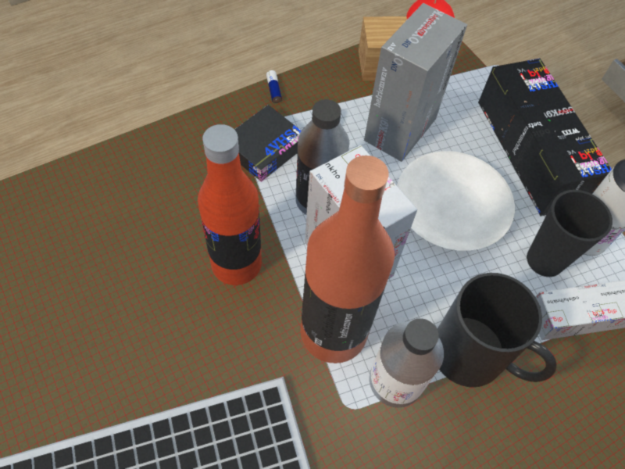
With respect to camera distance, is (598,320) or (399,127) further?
(399,127)

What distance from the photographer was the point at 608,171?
2.391 ft

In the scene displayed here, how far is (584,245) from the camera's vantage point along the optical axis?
2.127 feet

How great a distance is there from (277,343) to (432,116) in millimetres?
374

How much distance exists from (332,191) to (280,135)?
215mm

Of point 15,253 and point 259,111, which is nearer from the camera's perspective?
point 15,253

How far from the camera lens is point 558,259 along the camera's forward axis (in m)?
0.688

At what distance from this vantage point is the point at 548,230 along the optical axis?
0.667 meters

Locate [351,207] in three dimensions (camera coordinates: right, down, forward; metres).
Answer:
(0.029, -0.020, 0.443)

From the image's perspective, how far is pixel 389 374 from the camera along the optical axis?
1.890ft

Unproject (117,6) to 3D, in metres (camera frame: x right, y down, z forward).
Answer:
(-0.605, -0.707, 1.886)

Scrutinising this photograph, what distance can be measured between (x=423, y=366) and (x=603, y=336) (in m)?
0.273

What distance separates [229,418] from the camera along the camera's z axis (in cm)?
61.7

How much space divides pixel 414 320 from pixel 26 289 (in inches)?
17.43

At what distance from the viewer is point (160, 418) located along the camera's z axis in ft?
2.015

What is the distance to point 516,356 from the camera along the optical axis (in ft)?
1.922

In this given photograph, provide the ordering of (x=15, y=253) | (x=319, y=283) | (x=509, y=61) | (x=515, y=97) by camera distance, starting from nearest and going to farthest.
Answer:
1. (x=319, y=283)
2. (x=15, y=253)
3. (x=515, y=97)
4. (x=509, y=61)
